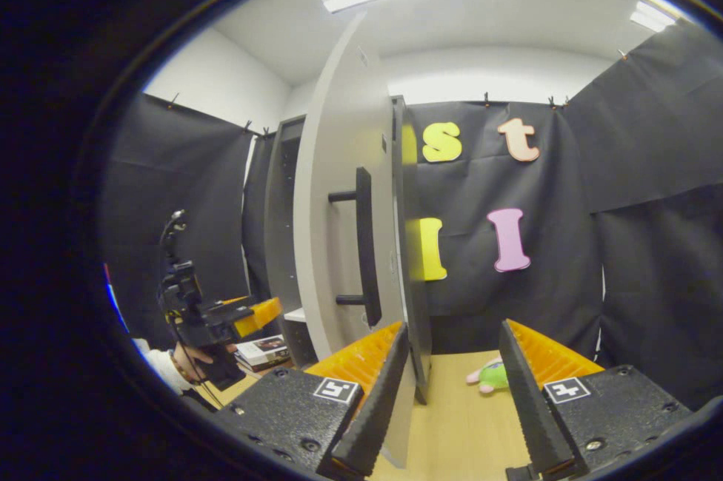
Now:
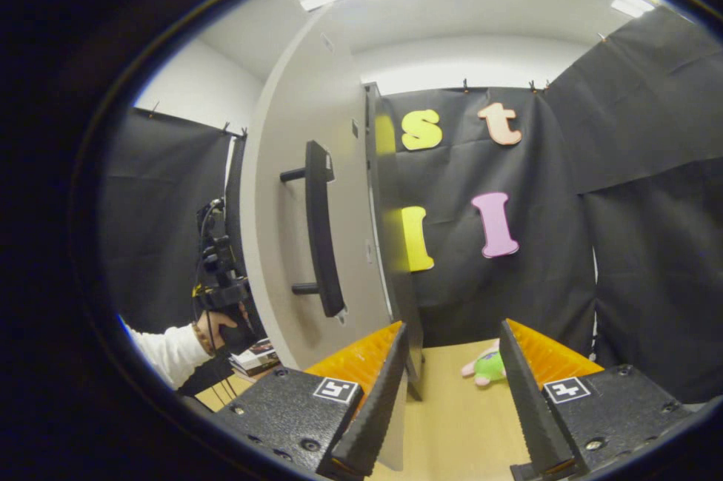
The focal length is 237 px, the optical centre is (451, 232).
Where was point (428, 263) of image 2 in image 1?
[441, 273]
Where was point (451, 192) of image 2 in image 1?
[468, 205]
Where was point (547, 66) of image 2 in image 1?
[567, 82]
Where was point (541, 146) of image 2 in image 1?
[558, 163]
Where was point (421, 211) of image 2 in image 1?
[437, 222]
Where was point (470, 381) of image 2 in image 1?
[474, 388]
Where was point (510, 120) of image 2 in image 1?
[528, 137]
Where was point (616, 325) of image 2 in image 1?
[620, 342]
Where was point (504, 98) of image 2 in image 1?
[523, 114]
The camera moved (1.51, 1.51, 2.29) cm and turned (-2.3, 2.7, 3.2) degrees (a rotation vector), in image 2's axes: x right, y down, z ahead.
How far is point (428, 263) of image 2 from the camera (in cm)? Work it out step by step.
In image 1: (441, 273)
Lens distortion: small
Without the rotation = (441, 273) rotated by (2.3, -2.7, -3.2) degrees = (432, 264)
Parallax in x = 432 - 428 = 4 px, too small to triangulate
Estimated depth ≈ 85.5 cm
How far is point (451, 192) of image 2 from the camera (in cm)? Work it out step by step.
In image 1: (468, 205)
Lens distortion: small
Without the rotation = (468, 205) rotated by (2.3, -2.7, -3.2) degrees = (455, 195)
Parallax in x = 455 - 451 = 4 px, too small to triangulate
Estimated depth ≈ 87.5 cm
